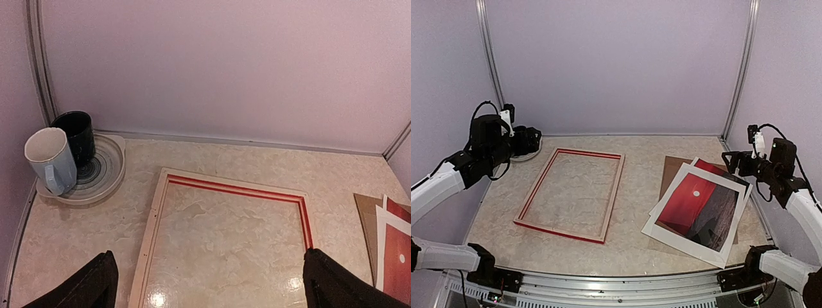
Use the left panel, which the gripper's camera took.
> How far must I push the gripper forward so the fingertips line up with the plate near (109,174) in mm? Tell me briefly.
311 mm or so.
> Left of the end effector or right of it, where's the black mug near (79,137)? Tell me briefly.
From what I can see, left.
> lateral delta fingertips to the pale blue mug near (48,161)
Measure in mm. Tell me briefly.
Best guess: 245 mm to the left.
